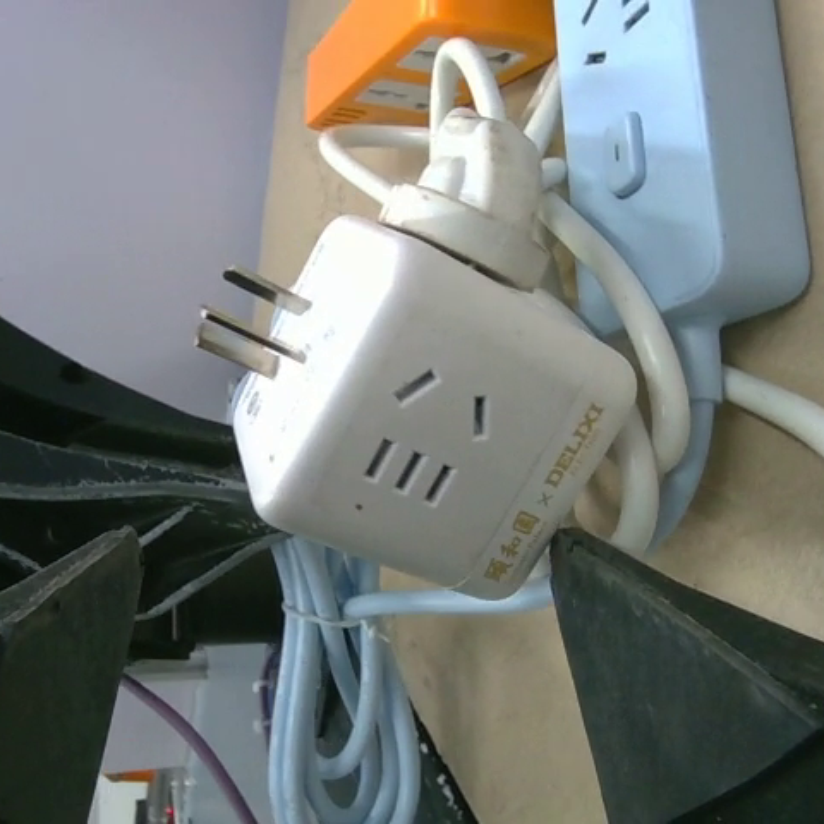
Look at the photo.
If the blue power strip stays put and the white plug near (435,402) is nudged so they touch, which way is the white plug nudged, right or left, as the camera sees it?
right
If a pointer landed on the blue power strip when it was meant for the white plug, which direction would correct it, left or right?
left
